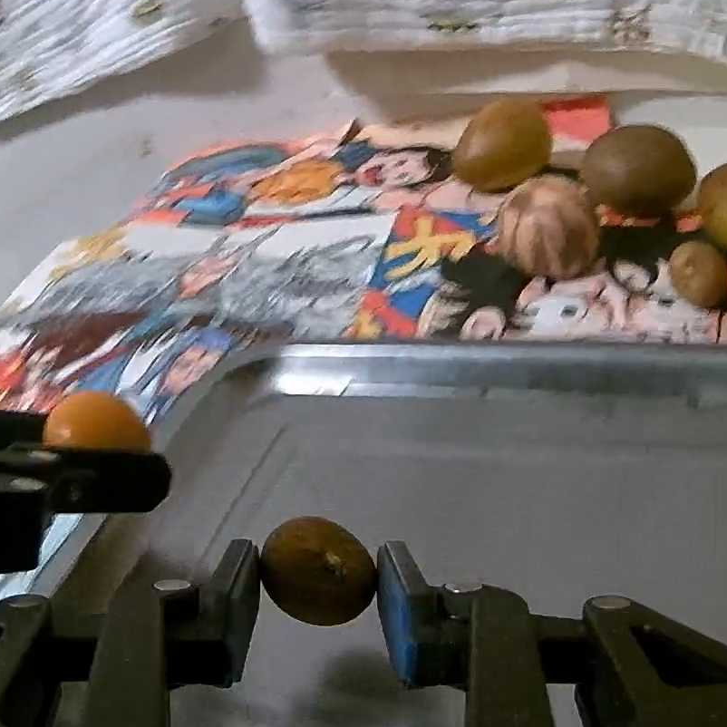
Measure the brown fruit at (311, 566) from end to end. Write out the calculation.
True span ≈ 2.5 cm
Edge pixels: (274, 529), (359, 613)
Span in pixels = √((359 - 274)² + (613 - 529)²) = 120 px
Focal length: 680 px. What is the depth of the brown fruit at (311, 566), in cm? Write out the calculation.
Distance from the camera = focal length × true span / span in pixels = 680 × 2.5 / 120 = 14.2 cm
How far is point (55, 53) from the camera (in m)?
0.538
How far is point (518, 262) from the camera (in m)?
0.302
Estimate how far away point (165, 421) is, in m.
0.271
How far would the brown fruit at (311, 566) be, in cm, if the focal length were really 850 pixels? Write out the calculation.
Distance from the camera = focal length × true span / span in pixels = 850 × 2.5 / 120 = 17.7 cm
